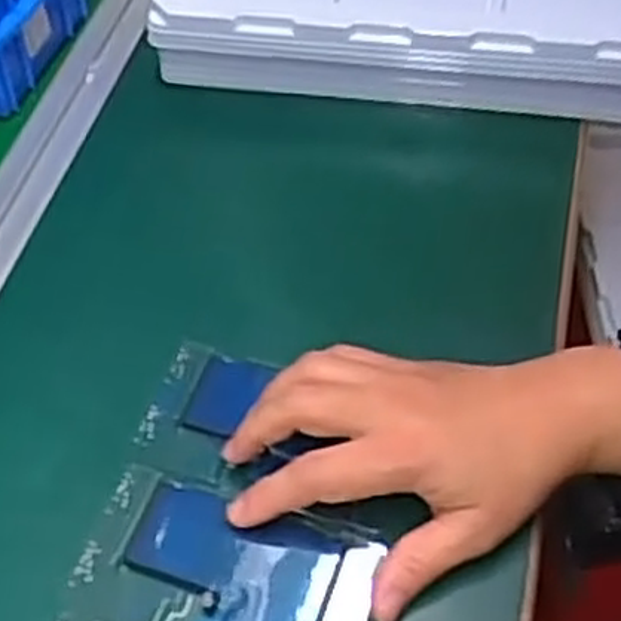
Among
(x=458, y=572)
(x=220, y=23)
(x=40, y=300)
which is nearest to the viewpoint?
(x=458, y=572)

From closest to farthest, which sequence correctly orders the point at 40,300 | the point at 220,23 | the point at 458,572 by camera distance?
the point at 458,572
the point at 40,300
the point at 220,23

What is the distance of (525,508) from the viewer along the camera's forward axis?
45.0 cm

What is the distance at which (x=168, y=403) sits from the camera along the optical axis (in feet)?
1.680

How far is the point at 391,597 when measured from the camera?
0.442m

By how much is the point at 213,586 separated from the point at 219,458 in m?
0.061

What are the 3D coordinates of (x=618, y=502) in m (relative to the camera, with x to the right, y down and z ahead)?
(0.133, 0.083, 0.466)

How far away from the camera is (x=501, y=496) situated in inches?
17.64

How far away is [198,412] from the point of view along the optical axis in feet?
1.666

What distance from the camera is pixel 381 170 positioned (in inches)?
26.46

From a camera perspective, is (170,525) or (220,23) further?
(220,23)

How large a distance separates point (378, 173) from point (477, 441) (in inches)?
10.54

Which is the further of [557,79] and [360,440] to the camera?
[557,79]

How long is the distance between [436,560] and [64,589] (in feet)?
0.519

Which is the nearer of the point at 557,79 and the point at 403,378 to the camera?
the point at 403,378

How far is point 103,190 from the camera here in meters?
0.619

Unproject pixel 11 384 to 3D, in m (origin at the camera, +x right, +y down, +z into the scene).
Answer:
(-0.155, 0.038, 0.538)

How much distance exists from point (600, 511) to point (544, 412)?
0.061 m

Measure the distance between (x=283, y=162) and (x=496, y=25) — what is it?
0.156 meters

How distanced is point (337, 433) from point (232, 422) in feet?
0.206

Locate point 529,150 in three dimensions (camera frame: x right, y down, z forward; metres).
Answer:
(0.135, -0.099, 0.654)

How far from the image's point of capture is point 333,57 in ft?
2.081

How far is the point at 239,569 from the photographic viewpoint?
0.459 metres
